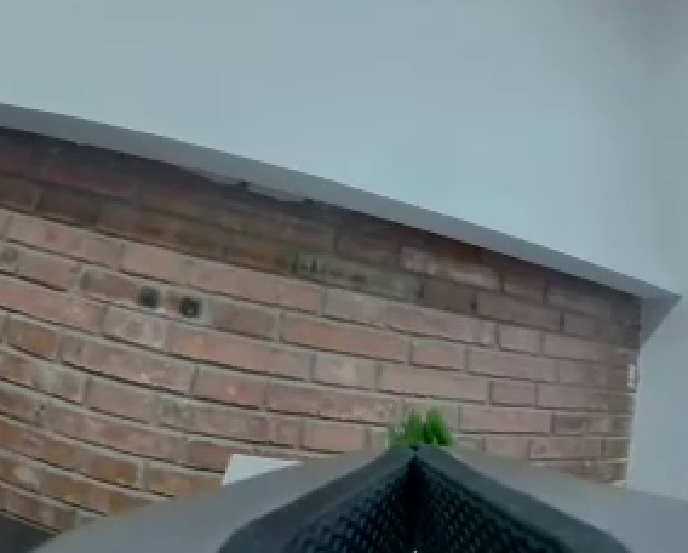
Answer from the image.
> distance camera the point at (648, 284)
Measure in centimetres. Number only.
67.4
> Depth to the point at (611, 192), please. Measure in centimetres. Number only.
68.3
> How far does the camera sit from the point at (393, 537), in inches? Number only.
3.6
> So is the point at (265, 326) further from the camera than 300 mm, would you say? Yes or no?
yes
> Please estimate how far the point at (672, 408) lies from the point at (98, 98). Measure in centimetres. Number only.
133.0
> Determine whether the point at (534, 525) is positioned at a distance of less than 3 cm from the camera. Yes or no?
no
